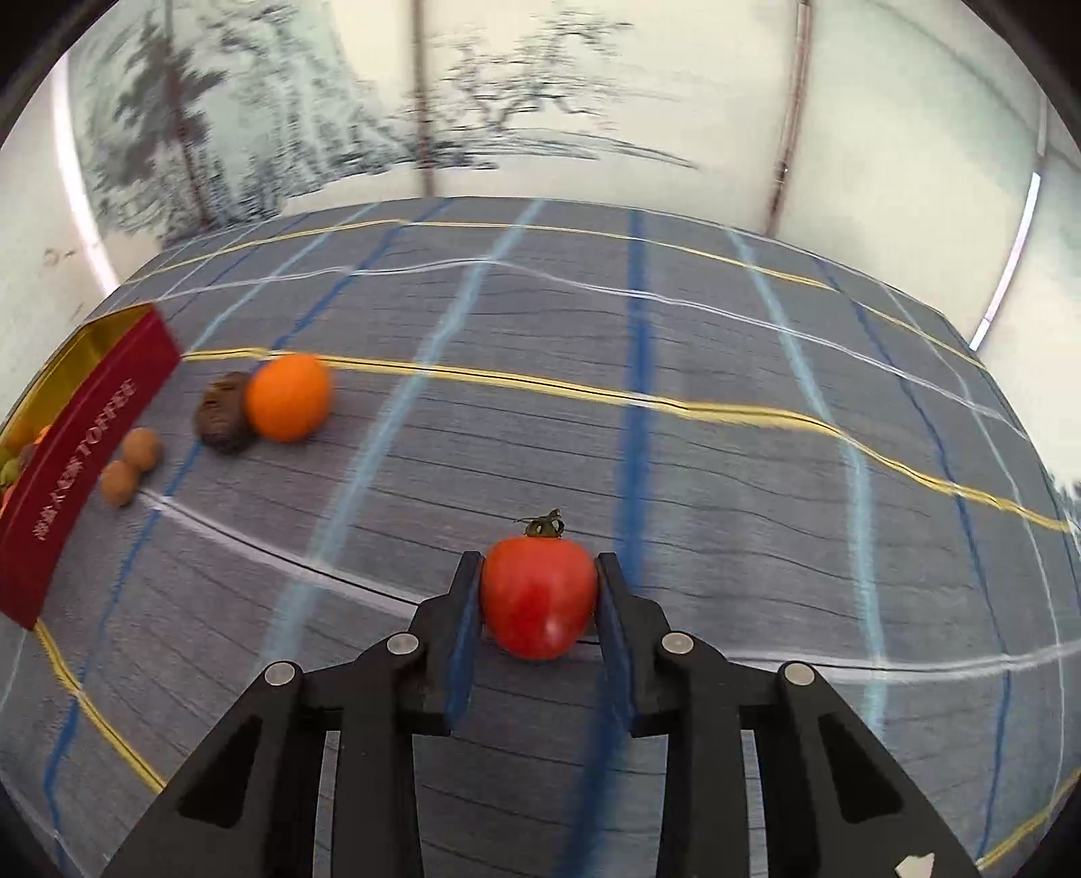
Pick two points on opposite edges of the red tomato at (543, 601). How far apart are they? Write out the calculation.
Actual span ≈ 3.4 cm
Edge pixels: (501, 540), (573, 644)
Span in the image = √((573 − 501)² + (644 − 540)²) = 126 px
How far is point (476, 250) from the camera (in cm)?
28.9
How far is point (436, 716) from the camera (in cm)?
6.2
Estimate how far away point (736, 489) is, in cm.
14.9
